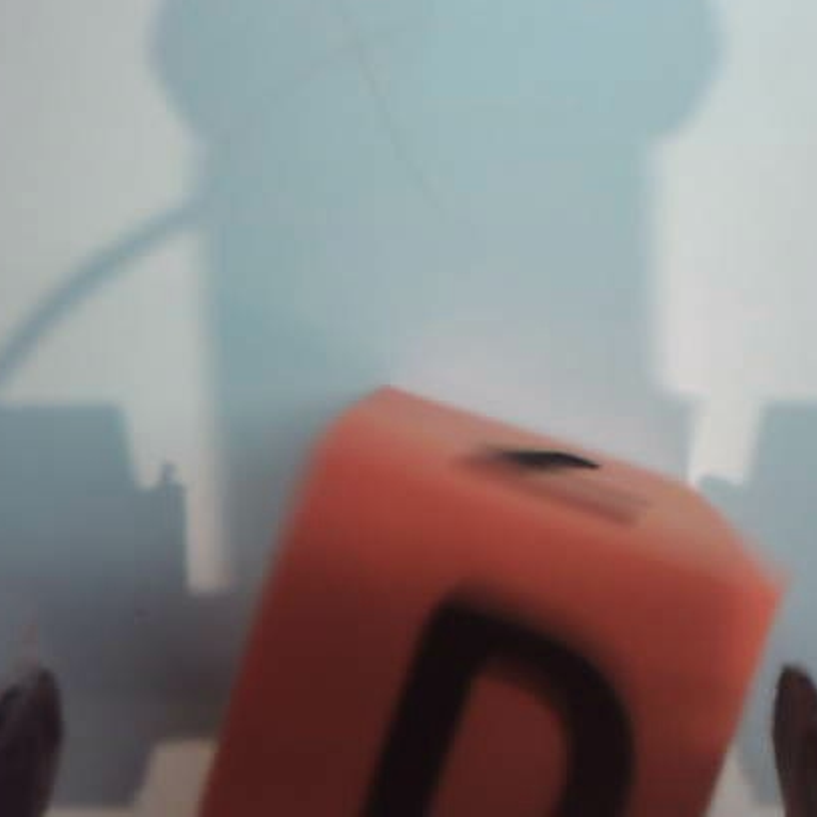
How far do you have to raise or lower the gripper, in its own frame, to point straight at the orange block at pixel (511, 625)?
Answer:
up: 9 millimetres
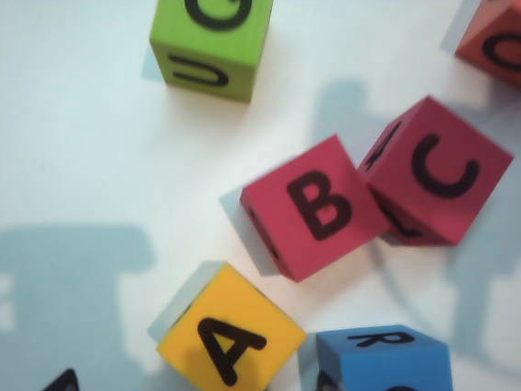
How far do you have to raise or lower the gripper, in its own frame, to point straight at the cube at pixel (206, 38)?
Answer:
up: 58 millimetres
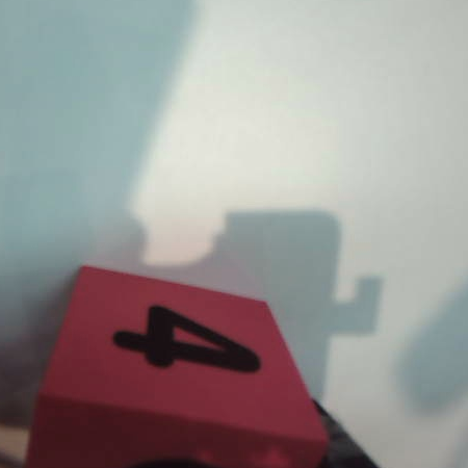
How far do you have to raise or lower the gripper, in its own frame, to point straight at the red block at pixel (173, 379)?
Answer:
up: 11 millimetres
